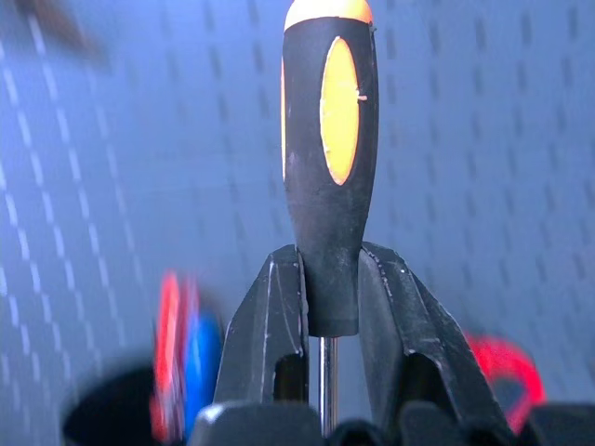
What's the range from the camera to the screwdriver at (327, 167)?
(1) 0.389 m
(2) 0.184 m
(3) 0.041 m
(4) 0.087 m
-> (4) 0.087 m
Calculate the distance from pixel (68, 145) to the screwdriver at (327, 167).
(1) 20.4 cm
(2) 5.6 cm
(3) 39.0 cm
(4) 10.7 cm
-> (1) 20.4 cm
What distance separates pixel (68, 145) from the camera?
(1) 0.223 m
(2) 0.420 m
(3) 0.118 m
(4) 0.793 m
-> (1) 0.223 m
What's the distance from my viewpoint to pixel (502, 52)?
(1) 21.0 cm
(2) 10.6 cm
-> (1) 21.0 cm
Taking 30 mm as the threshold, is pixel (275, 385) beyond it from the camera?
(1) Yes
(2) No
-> (1) Yes
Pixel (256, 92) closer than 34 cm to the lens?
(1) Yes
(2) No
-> (1) Yes
